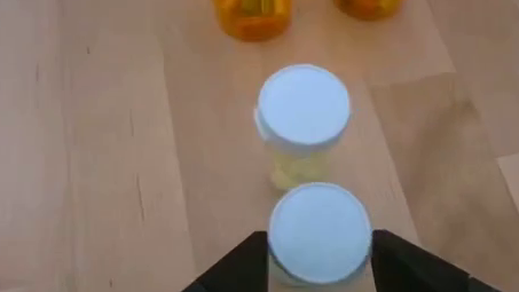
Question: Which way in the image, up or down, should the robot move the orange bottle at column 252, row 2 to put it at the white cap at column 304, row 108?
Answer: down

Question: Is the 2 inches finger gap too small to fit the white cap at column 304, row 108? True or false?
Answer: false

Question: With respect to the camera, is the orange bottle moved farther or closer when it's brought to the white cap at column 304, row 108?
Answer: closer

